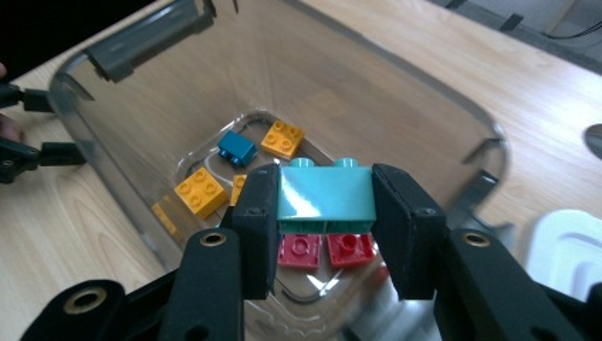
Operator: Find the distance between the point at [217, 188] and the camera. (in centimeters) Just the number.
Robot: 26.1
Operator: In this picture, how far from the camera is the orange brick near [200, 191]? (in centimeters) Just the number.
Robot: 26.1
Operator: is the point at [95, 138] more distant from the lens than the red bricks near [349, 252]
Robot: no
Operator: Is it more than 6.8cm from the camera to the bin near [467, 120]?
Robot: yes
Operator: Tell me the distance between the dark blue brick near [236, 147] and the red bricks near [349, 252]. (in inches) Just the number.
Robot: 5.5
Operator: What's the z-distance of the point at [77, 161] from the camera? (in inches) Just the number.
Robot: 11.5
